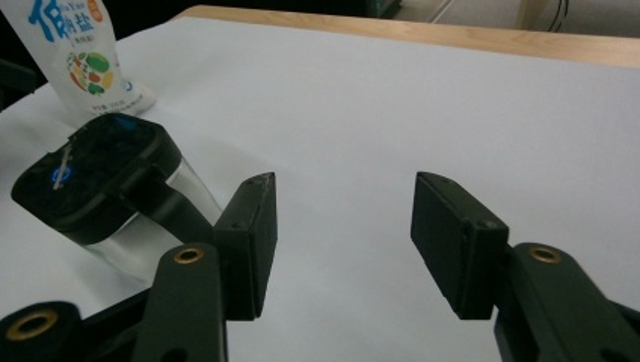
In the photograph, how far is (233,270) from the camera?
72 mm

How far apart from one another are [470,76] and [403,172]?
0.420ft

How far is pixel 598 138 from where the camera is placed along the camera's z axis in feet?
0.728

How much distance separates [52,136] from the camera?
37.5 centimetres

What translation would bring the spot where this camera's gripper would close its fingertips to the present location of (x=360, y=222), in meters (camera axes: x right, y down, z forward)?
(0.018, 0.021, 0.106)

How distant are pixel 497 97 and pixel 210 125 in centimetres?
26.1

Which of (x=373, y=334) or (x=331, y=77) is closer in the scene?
(x=373, y=334)

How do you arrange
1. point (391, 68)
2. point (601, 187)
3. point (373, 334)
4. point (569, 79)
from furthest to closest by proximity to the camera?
point (391, 68)
point (569, 79)
point (601, 187)
point (373, 334)

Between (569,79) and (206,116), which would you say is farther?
(206,116)

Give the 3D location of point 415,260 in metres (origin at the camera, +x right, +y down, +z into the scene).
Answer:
(0.057, 0.047, 0.193)

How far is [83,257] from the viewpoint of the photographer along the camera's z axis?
24.9cm

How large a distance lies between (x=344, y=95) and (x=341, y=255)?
16.6 centimetres

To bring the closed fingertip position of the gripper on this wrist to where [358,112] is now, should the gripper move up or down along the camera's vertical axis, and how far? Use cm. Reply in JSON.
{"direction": "up", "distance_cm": 6.7}

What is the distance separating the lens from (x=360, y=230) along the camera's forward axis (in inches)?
8.43

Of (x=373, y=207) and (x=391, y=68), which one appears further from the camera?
(x=391, y=68)

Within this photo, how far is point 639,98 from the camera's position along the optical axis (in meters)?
0.237

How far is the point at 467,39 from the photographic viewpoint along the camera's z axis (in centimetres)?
35.6

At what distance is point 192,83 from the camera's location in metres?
0.389

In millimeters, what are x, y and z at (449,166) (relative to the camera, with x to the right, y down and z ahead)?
(92, -10, 233)

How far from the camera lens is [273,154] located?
279 millimetres

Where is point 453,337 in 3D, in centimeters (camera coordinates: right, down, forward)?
(6.7, 7.9, 16.4)

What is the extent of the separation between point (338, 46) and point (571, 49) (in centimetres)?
22.7

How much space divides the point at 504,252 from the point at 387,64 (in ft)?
0.969

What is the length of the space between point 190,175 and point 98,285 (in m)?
0.113

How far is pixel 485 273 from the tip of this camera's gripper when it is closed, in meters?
0.052

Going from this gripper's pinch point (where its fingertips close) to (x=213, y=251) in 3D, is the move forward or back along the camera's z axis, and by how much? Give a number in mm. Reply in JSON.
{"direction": "back", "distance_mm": 44}

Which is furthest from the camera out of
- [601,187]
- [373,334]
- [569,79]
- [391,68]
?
[391,68]
